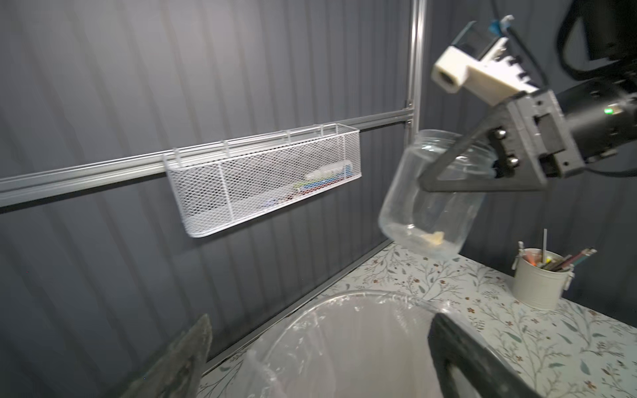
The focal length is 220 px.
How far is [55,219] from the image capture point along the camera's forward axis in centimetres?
33.8

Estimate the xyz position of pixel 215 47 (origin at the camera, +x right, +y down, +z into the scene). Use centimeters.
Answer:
(-18.9, -25.9, 40.9)

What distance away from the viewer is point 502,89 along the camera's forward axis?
0.647 feet

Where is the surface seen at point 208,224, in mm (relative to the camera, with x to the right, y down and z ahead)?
(-184, 40, 372)

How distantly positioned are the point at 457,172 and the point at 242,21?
46.2 cm

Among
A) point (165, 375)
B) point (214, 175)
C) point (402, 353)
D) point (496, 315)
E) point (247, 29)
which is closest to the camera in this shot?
point (165, 375)

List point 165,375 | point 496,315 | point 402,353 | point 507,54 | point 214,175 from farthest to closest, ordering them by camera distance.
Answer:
point 496,315 → point 214,175 → point 402,353 → point 507,54 → point 165,375

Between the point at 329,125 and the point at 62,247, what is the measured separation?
554mm

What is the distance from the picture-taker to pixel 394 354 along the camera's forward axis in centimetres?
30.1

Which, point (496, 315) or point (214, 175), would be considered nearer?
point (214, 175)

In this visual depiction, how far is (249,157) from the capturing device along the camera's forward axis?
37.0 cm

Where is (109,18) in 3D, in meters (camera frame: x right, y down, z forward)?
(-0.304, -0.246, 0.324)

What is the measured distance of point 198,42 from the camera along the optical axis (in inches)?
15.44

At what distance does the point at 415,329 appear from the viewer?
0.28 metres

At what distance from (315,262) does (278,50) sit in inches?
21.15

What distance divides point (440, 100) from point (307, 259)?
25.55 inches

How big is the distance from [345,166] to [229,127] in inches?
10.53

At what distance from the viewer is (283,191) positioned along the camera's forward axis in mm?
456

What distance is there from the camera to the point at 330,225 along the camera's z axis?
706 millimetres

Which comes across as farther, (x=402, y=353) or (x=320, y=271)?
(x=320, y=271)

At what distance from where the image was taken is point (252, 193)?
418mm

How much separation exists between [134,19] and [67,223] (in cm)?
31.2
